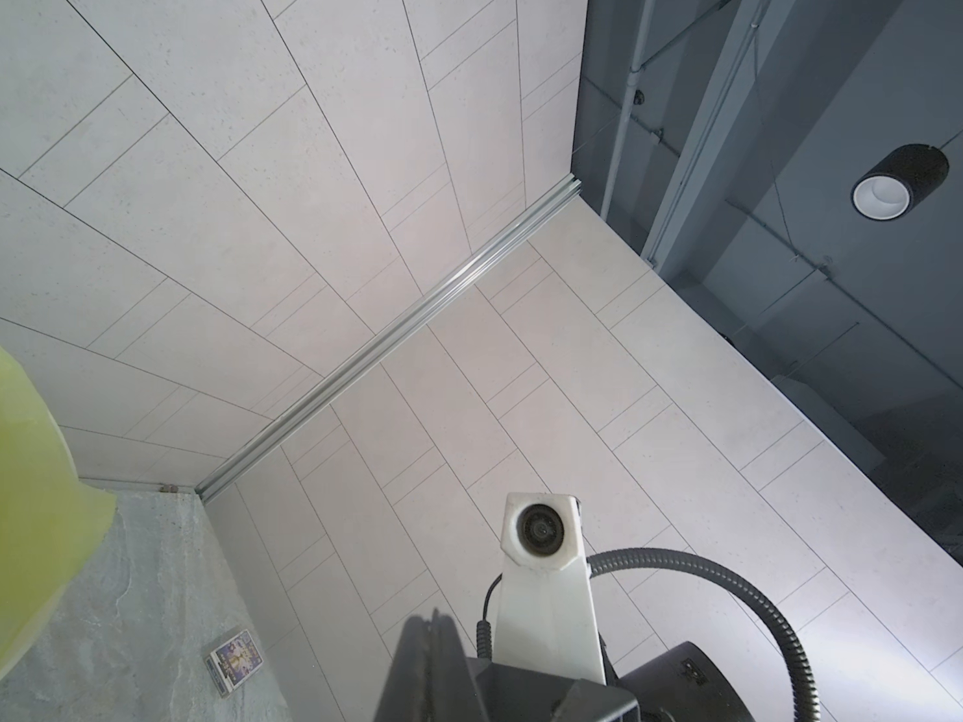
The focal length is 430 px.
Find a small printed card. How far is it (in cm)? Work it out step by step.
Pixel: (232, 660)
Endpoints: (213, 677), (256, 648)
Size in pixels = sqrt((256 - 213)**2 + (677 - 648)**2) = 52 px
Real size ~ 7.7 cm
Distance from the camera = focal length * real size / size in pixels = 430 * 7.7 / 52 = 63.7 cm
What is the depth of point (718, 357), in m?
0.708
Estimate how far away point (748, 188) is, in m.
1.921
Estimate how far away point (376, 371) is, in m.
0.857
